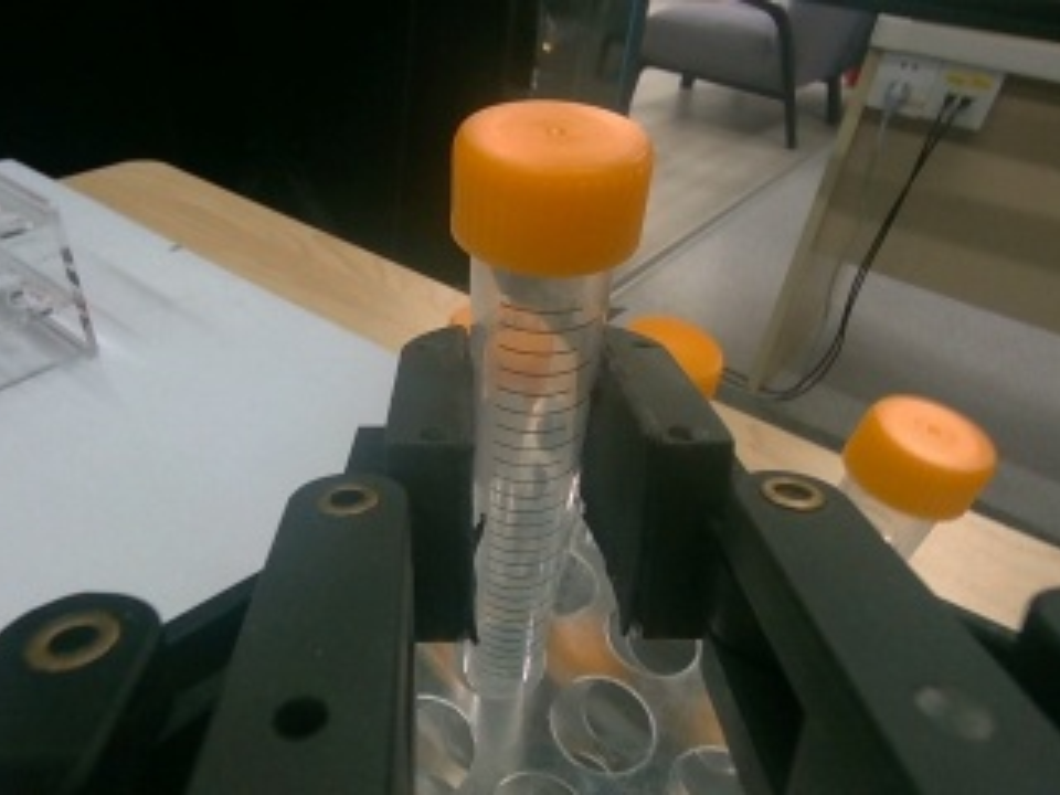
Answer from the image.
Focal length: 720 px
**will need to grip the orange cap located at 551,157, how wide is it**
Roughly 19 millimeters.

